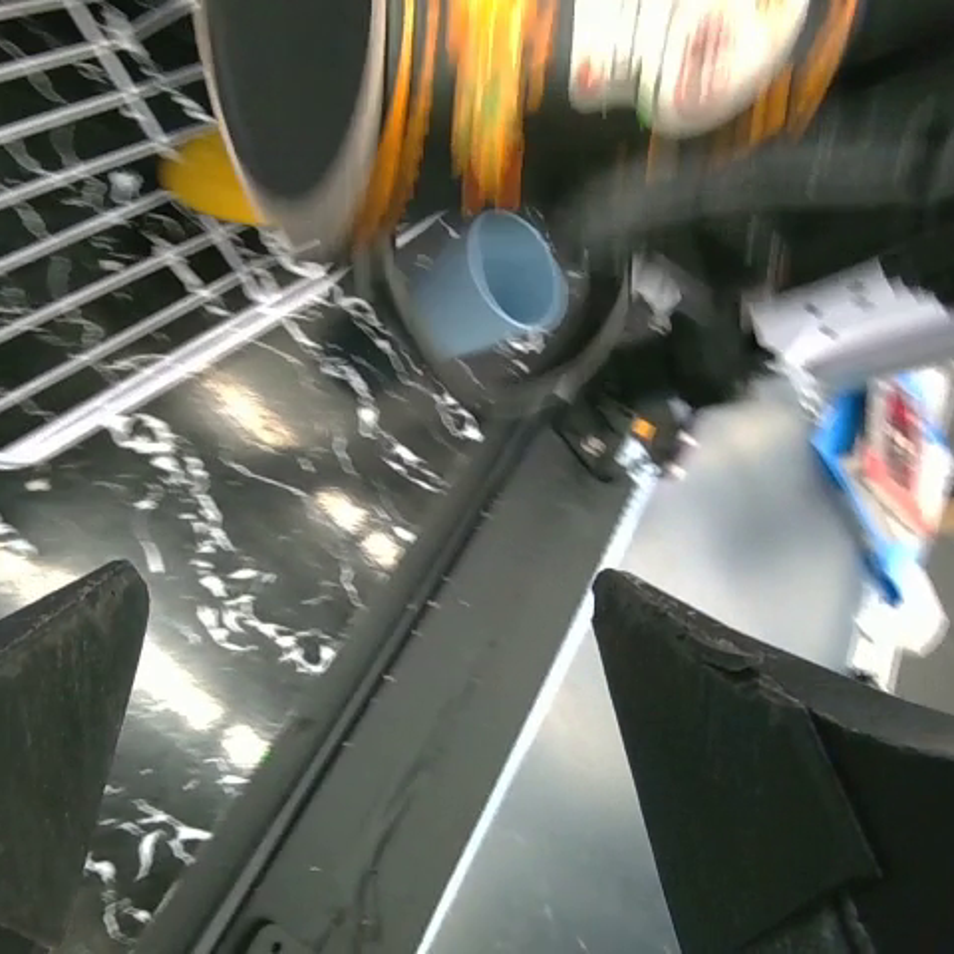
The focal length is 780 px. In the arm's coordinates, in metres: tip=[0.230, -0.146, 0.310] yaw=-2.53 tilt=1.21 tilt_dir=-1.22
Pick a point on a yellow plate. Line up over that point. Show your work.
Yellow plate: pixel (203, 179)
Spot straight below the gripper: (30, 646)
Error right in the image ≈ 0.052 m
Error up in the image ≈ 0.265 m
Image right, in the arm's axes = (cos(yaw), sin(yaw)) = (cos(-2.53), sin(-2.53)) = (-0.819, -0.574)
Image up, in the arm's axes = (-sin(yaw), cos(yaw)) = (0.574, -0.819)
Move = error right × image right + error up × image up = 0.052 × (-0.819, -0.574) + 0.265 × (0.574, -0.819) = (0.110, -0.247) m
New position = tip + move = (0.230, -0.146) + (0.110, -0.247) = (0.340, -0.393) m
Length of the move = √(0.110² + (-0.247)²) = 0.270 m
Lined up before moving (within 0.02 m)? 0.270 ≥ 0.02, so no
